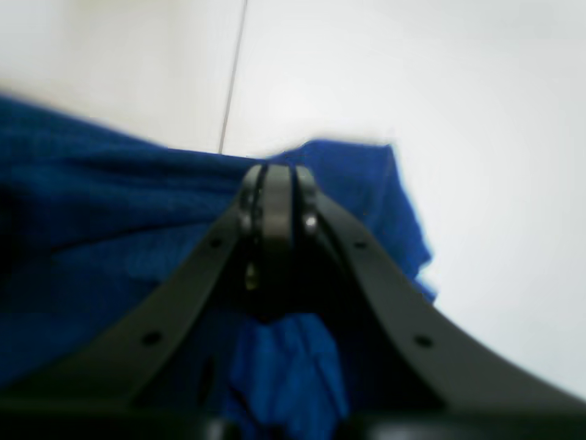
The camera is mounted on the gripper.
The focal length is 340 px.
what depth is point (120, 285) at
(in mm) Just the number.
136

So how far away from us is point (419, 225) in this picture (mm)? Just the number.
156

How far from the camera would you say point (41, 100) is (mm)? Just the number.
141

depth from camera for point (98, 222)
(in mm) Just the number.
134

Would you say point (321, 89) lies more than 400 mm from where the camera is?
no

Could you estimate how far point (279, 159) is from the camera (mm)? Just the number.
150

